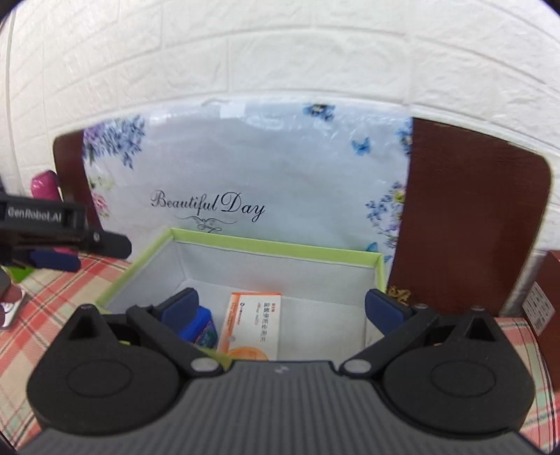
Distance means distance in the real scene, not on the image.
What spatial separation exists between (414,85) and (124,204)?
1.396 ft

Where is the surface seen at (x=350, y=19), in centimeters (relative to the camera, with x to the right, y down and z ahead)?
(7.3, -21.5, 20.0)

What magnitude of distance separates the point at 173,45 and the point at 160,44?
0.081 feet

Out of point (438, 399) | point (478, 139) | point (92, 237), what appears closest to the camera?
point (438, 399)

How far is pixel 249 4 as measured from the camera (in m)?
0.21

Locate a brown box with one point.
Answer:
(546, 290)

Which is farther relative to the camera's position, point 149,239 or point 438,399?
point 149,239

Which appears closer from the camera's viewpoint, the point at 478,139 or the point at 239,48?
the point at 478,139

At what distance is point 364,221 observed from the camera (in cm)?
27.4

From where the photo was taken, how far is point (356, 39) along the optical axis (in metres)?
0.21

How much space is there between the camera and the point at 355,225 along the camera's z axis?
27.9 centimetres

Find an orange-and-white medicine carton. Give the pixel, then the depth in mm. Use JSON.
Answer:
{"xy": [253, 325], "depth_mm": 274}

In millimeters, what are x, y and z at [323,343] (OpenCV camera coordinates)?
(48, 132, 270)

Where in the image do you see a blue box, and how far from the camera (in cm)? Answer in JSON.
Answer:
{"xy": [199, 327], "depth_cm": 23.4}

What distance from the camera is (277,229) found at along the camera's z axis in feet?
1.01

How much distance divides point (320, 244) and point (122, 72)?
0.38m

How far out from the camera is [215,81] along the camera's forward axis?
0.879ft

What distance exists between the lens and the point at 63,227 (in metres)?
0.10

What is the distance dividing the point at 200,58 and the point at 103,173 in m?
0.24

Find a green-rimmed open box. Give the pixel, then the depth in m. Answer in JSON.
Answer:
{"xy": [273, 245], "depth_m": 0.302}

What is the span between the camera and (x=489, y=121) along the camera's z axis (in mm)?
201
